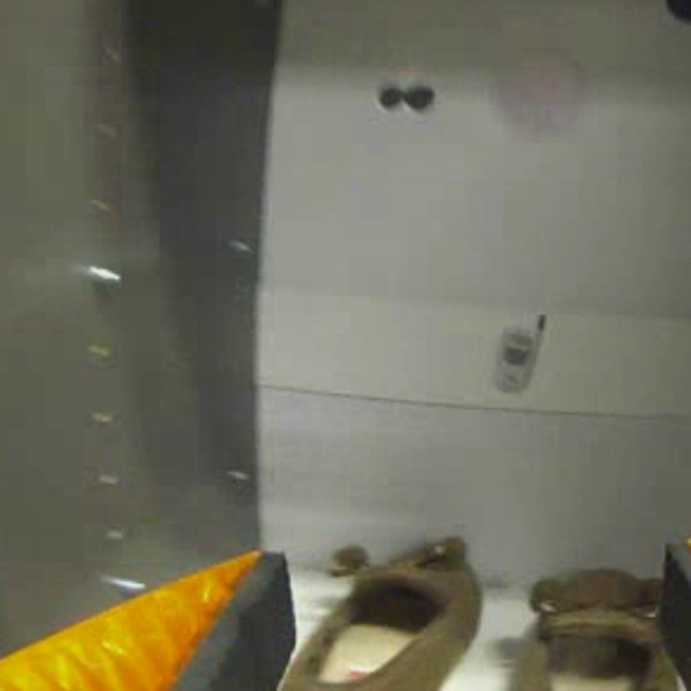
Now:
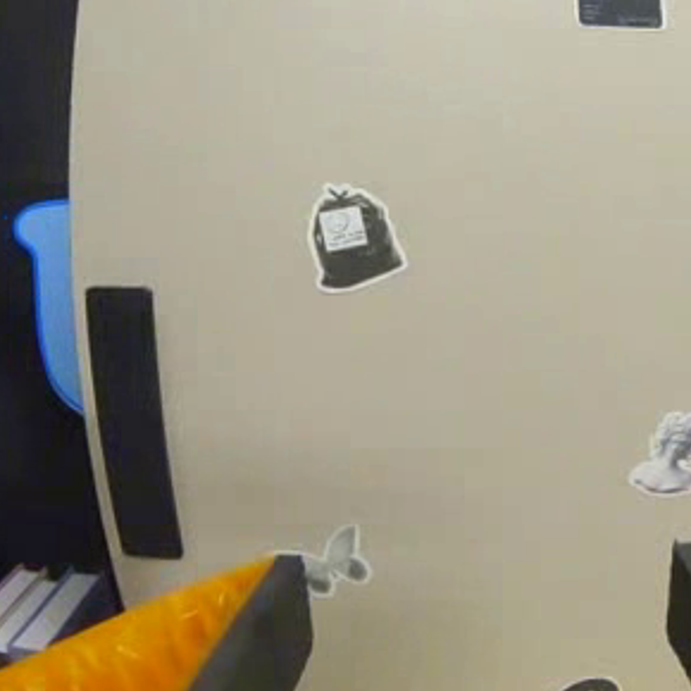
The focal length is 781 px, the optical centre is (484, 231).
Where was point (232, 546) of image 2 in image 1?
out of view
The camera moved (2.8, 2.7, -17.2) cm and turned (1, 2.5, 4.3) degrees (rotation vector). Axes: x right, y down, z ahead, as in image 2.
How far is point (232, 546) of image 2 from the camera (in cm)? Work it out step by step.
Same point in image 1: out of view, so can't triangulate
Estimated depth ≈ 30.8 cm
